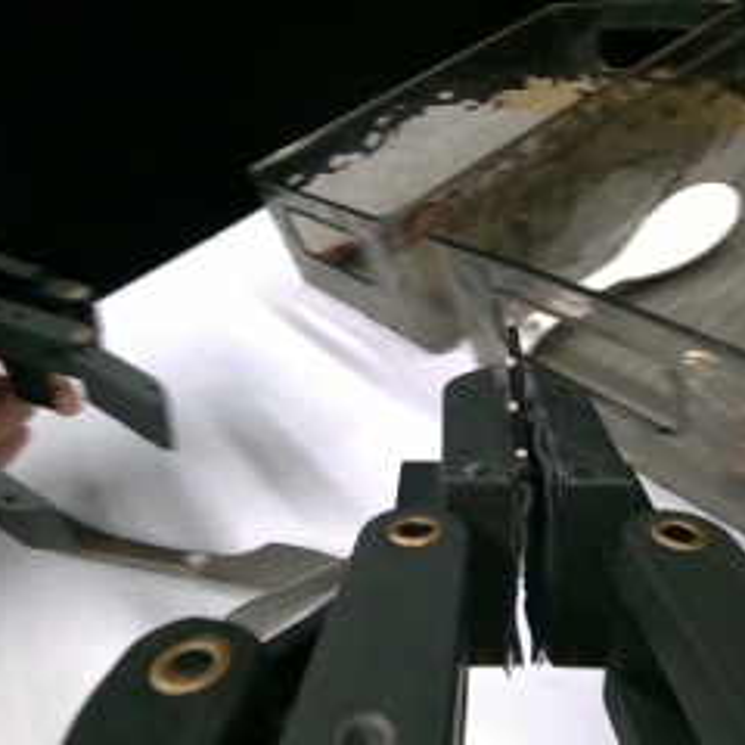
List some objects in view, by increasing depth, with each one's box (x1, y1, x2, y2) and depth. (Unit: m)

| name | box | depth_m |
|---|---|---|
| white plastic spoon | [518, 183, 742, 354] | 0.317 |
| clear plastic bin | [251, 0, 742, 351] | 0.443 |

